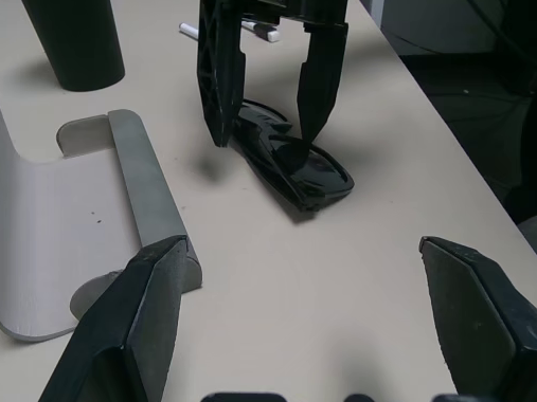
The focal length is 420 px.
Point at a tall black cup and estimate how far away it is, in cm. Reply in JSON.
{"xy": [68, 6], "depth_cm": 32.3}
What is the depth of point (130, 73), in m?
0.398
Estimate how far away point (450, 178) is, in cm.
25.3
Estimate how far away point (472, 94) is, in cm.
200.3
